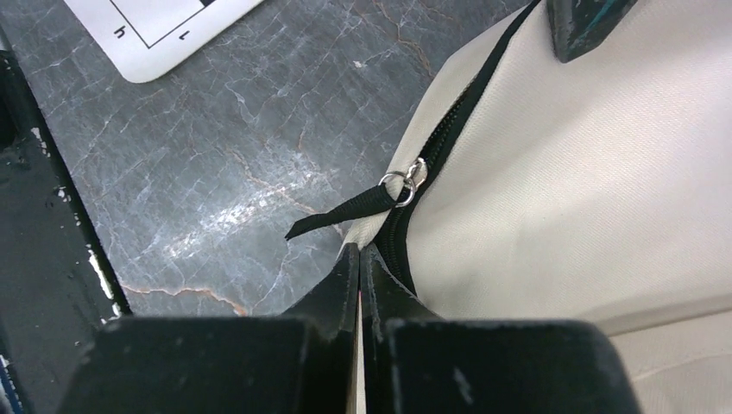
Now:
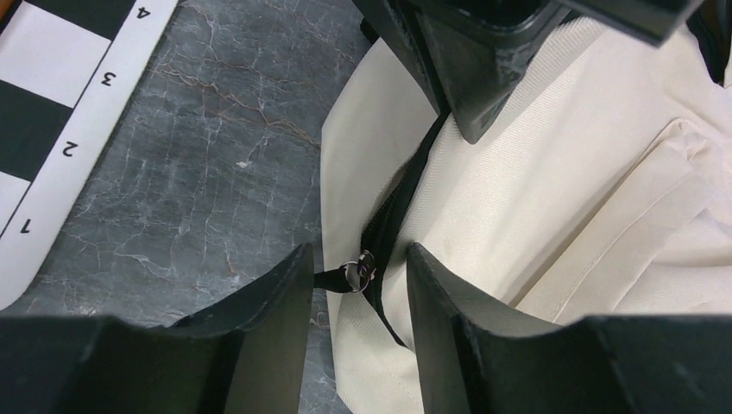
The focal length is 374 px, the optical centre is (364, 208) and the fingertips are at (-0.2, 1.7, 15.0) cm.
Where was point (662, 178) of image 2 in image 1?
out of view
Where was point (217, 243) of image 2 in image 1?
[301, 118]
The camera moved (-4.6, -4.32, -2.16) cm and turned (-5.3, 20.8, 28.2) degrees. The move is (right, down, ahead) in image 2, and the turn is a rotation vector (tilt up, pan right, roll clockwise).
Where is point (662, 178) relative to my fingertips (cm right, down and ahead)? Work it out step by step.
In image 1: out of view, so can't triangulate
Depth ~ 23.3 cm
Right of the camera ~ 18.8 cm
Down from the camera ~ -1.8 cm
Offset = (right, down, depth) - fingertips = (18.8, -1.8, 23.3) - (-0.2, 1.7, 15.0) = (19.0, -3.5, 8.3) cm
Between the fingers? no
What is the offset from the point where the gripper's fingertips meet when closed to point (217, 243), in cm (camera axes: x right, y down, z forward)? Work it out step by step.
In image 1: (301, 118)
Lens distortion: small
Without the rotation = (301, 118) rotated by (5.3, -20.8, -28.2) degrees = (92, 149)
Disparity in x = 92 - 217 = -125 px
Pixels from centre = 92 - 364 = -272 px
Depth = (focal length * move right - pixels from centre * move ahead) / disparity = (374 * (-4.6) - (-272) * (-2.16)) / (-125) = (-1720.4 - 587.52) / (-125) = -2307.92 / (-125) = 18.5 cm
Right of the camera = (x - centre x) * depth / focal length = (217 - 364) * 18.5 / 374 = -7.3 cm
Down from the camera = (y - centre y) * depth / focal length = (243 - 208) * 18.5 / 374 = 1.7 cm
Offset = (right, down, depth) - fingertips = (-7.3, 1.7, 18.5) - (-0.2, 1.7, 15.0) = (-7.1, 0.0, 3.5) cm
Between the fingers? no
